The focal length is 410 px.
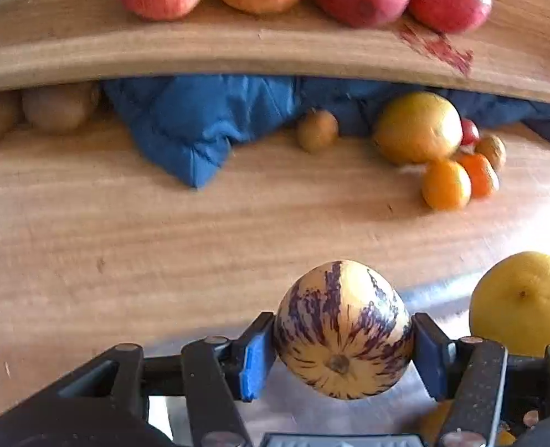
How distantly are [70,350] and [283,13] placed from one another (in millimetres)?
243

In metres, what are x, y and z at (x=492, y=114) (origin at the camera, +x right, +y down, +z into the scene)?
(0.189, -0.098, 0.317)

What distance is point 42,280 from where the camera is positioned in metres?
0.204

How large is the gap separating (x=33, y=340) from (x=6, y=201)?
0.094 m

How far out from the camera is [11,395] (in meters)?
0.168

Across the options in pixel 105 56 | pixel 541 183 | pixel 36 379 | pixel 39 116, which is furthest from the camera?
pixel 541 183

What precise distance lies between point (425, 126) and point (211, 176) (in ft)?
0.468

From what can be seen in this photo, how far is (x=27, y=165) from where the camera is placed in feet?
0.787

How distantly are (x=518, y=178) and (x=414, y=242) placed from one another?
0.455 ft

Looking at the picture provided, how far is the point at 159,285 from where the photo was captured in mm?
216

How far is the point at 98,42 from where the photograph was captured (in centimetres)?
21.4

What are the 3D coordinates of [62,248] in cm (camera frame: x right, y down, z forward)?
(-12.5, 1.4, 21.7)

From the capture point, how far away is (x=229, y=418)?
0.070 meters

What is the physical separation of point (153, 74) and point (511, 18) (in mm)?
336

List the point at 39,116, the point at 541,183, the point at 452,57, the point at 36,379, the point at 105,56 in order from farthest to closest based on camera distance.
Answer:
the point at 541,183, the point at 452,57, the point at 39,116, the point at 105,56, the point at 36,379

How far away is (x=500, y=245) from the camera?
26.5 centimetres

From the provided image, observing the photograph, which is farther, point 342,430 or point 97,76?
point 97,76

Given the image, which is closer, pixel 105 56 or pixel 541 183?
pixel 105 56

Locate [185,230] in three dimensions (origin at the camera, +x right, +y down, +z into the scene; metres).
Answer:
(-0.052, 0.004, 0.236)

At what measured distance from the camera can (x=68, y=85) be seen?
228mm

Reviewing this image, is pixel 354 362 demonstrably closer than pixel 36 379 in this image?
Yes

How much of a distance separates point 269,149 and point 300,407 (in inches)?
6.55

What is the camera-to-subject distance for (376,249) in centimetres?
24.9
